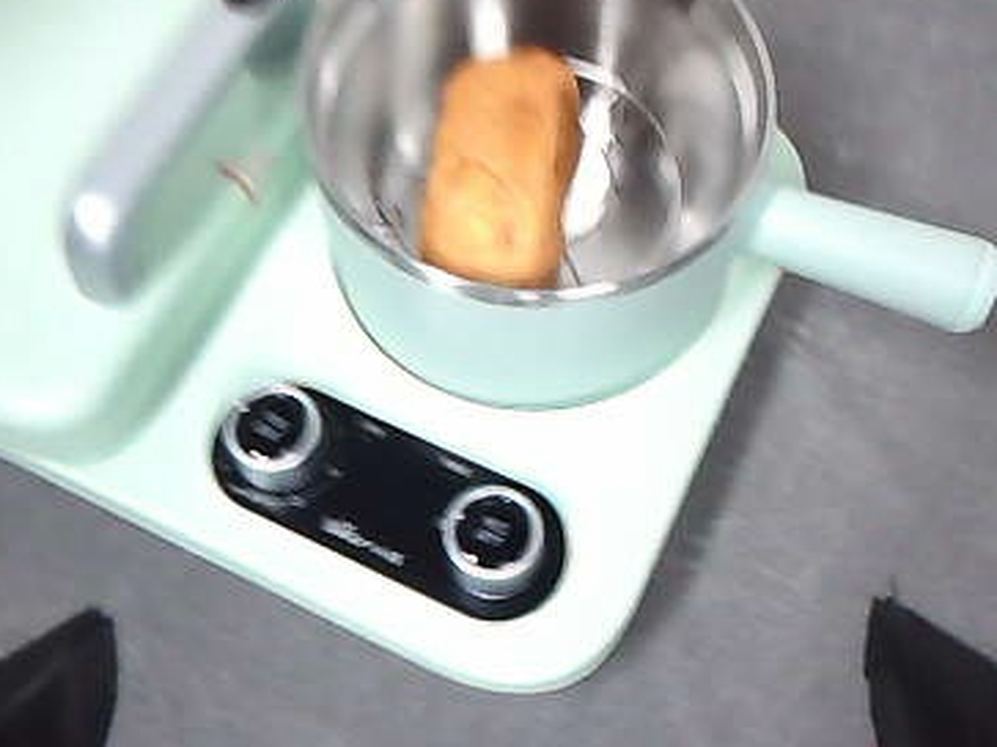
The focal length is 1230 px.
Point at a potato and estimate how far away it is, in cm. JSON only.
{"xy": [501, 168], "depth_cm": 39.4}
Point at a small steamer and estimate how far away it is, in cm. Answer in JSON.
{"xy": [539, 339], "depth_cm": 39.7}
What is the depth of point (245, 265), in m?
0.471
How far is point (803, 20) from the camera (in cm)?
60.2
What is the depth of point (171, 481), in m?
0.436
